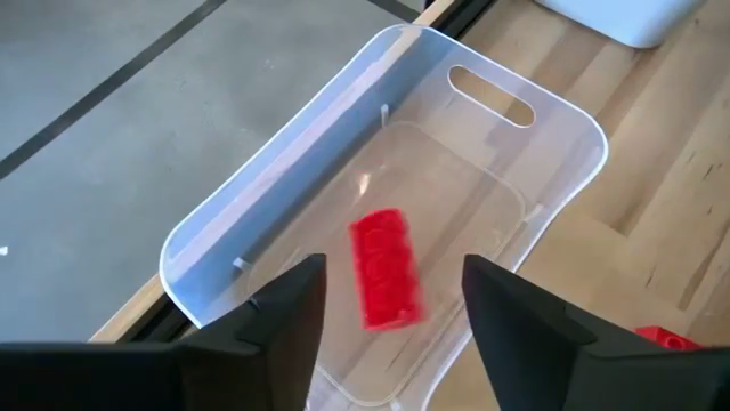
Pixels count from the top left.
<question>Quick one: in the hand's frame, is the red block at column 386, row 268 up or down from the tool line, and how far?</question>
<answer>5.2 centimeters down</answer>
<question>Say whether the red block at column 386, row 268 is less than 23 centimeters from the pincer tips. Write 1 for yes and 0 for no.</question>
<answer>1</answer>
